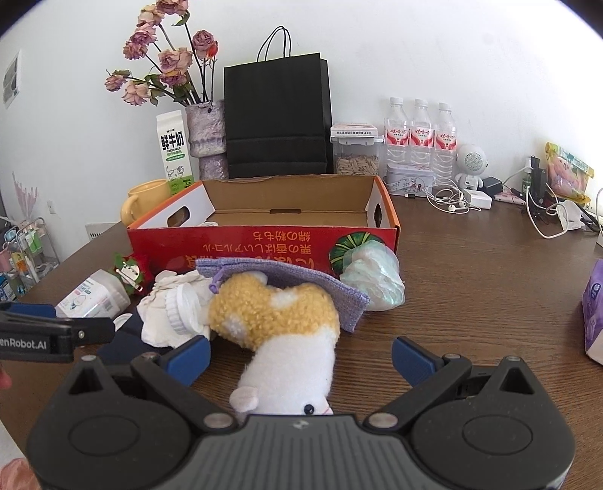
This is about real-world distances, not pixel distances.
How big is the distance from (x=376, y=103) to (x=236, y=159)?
38.3 cm

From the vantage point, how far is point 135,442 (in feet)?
0.138

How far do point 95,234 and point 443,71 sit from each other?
1530 mm

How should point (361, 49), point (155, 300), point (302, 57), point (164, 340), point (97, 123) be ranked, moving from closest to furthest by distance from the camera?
1. point (164, 340)
2. point (155, 300)
3. point (302, 57)
4. point (361, 49)
5. point (97, 123)

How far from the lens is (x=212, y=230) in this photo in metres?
0.287

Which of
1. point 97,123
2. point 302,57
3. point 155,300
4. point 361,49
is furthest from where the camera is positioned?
point 97,123

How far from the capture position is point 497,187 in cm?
56.4

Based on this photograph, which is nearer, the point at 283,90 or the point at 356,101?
the point at 283,90

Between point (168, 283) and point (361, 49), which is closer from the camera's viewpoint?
point (168, 283)

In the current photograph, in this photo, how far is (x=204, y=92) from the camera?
55.6 centimetres

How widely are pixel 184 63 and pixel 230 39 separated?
20.9 cm

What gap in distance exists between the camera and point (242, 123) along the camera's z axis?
60.2 cm

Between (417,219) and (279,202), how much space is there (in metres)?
0.249

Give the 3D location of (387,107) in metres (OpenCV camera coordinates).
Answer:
(0.213, -0.410, 0.589)

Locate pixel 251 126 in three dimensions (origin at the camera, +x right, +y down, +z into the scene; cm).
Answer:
(-12.3, -34.8, 60.1)

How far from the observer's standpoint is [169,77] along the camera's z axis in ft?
1.571

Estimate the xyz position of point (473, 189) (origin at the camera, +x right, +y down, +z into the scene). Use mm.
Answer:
(431, -208, 589)

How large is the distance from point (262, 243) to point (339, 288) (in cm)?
12.3

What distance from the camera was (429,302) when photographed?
0.271m

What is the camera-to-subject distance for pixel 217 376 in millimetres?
208

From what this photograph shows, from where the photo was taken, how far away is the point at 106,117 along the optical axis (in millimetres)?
770

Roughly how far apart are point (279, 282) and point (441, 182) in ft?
1.894

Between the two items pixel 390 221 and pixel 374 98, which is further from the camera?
pixel 374 98
